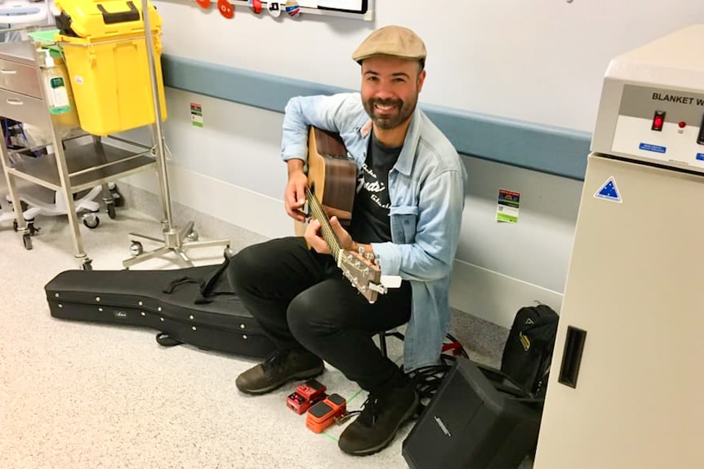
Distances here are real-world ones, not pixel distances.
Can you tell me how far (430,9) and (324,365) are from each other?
1252 mm

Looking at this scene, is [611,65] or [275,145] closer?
[611,65]

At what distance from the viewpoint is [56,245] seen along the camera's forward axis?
2906 millimetres

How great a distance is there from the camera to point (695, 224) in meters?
0.95

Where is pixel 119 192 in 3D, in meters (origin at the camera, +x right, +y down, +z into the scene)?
(-1.27, -0.23, 3.29)

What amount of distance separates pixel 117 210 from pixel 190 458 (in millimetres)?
1902

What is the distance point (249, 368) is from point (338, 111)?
945mm

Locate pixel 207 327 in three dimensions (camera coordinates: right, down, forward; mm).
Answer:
(-513, 331, 2135)

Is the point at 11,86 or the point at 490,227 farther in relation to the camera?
the point at 11,86

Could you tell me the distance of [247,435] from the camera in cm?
183

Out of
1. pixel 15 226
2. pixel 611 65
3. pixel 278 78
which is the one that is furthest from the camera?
pixel 15 226

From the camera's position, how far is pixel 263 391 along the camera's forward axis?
1989 millimetres

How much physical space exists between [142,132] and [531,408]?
2400 millimetres

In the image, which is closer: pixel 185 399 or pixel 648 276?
pixel 648 276

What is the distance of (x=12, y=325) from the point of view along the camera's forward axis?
2.32 metres

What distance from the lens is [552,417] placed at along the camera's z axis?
3.94ft

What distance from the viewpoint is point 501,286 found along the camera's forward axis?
206 cm

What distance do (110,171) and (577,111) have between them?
6.59 ft

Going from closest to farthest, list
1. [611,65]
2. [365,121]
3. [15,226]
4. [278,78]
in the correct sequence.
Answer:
[611,65]
[365,121]
[278,78]
[15,226]

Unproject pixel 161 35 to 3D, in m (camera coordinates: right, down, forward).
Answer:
(-0.84, -0.88, 2.66)

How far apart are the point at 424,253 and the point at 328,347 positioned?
0.39m

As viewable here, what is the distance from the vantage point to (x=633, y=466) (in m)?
1.15

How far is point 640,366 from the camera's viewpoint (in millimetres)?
1073
